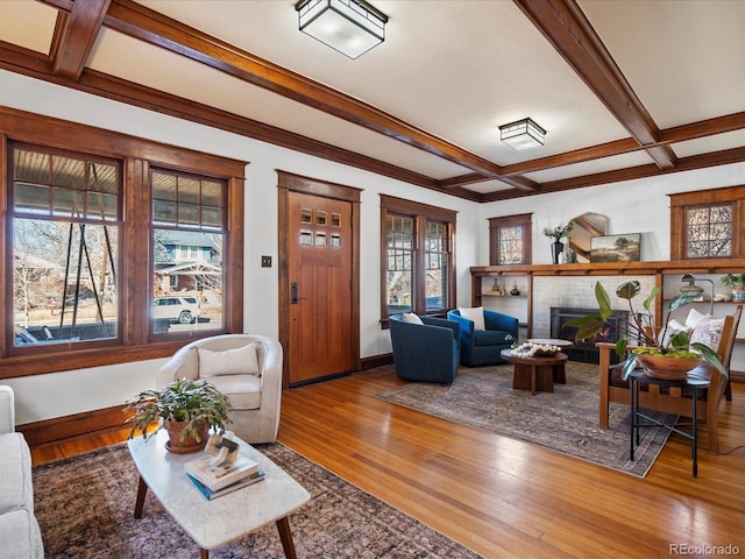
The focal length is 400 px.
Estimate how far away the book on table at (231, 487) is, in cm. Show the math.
Endpoints: (190, 480), (264, 477)
True size: about 30.6 cm
Size in the image = sqrt((264 - 190)^2 + (480 - 477)^2) = 74 px
Distance from the camera = focal length * true size / size in the image = 400 * 30.6 / 74 = 165.4 cm
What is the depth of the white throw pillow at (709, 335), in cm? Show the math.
Endpoints: (723, 318), (714, 351)
True size: about 26.6 cm
Size in the image = sqrt((723 - 714)^2 + (351 - 318)^2) = 34 px
Distance from the camera = focal length * true size / size in the image = 400 * 26.6 / 34 = 312.9 cm
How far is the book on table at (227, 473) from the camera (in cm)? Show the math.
Endpoints: (184, 467), (260, 468)
True size: about 31.6 cm
Size in the image = sqrt((260 - 184)^2 + (468 - 467)^2) = 76 px
Distance from the camera = focal length * true size / size in the image = 400 * 31.6 / 76 = 166.3 cm
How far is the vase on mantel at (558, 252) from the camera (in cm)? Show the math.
Endpoints: (557, 240), (557, 264)
True size: about 38.6 cm
Size in the image = 264 - 240 = 24 px
Distance from the camera = focal length * true size / size in the image = 400 * 38.6 / 24 = 643.3 cm
